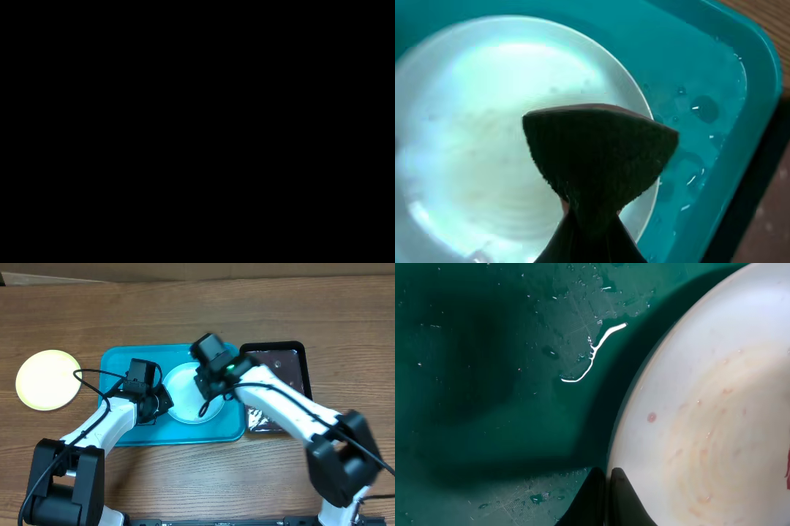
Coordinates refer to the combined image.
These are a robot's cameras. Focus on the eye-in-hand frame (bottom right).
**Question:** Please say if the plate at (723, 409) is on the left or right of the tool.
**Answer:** right

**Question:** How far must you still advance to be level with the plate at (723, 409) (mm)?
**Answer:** 31 millimeters

